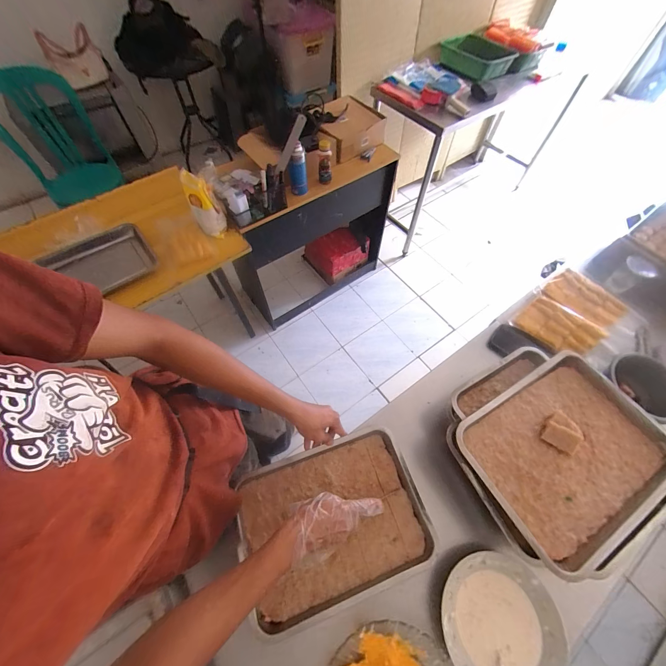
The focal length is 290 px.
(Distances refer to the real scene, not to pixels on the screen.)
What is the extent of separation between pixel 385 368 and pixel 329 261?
708mm

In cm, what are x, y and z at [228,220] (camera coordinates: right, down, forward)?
(-37.0, -39.6, 101.2)

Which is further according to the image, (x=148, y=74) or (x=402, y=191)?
(x=402, y=191)

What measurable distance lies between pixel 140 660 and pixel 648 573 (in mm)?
1890

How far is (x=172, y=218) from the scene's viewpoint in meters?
1.062

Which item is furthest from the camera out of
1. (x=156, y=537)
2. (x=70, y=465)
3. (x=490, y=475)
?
(x=490, y=475)

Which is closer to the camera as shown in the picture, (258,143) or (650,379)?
(650,379)

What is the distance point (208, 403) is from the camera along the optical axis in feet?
1.739

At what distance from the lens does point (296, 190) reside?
3.652ft

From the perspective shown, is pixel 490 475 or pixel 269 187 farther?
pixel 269 187

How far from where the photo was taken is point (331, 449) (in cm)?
61.3

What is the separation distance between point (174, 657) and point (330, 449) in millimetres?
357

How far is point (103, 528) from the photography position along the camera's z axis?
259 millimetres

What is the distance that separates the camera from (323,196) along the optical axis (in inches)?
45.60

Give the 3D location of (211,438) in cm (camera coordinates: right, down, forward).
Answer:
(-20.6, 17.9, 48.5)

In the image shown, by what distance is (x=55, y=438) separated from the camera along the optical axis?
226mm

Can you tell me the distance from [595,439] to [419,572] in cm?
40.5

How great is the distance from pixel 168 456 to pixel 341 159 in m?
1.325

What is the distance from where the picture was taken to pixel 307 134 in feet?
3.784

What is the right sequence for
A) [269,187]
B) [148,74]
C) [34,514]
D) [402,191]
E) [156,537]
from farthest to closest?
1. [402,191]
2. [148,74]
3. [269,187]
4. [156,537]
5. [34,514]

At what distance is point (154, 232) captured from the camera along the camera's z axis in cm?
105.2

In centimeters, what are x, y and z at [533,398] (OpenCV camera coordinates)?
(39.4, 12.9, 56.4)

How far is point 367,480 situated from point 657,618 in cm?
148.9
